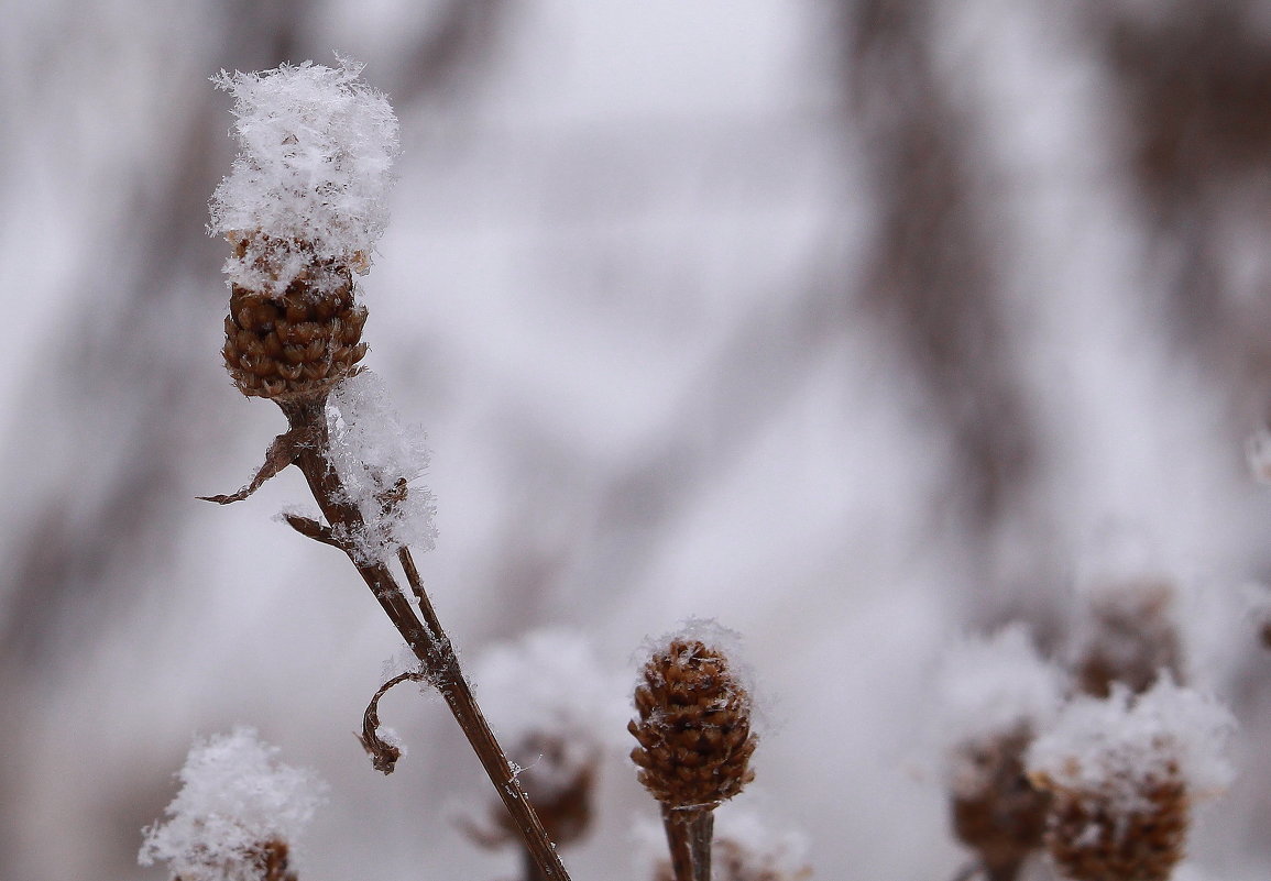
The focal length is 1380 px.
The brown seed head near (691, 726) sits 11.9 centimeters from the camera.
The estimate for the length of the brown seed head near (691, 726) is 1.4 centimeters.
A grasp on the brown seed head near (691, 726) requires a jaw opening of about 1.0 centimeters.
